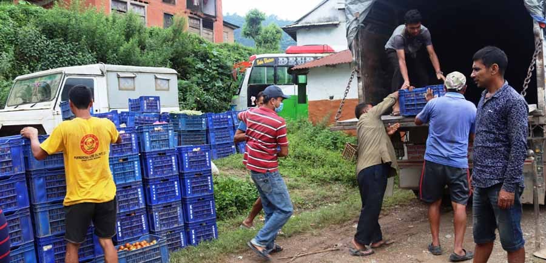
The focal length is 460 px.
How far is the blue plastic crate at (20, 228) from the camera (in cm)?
419.5
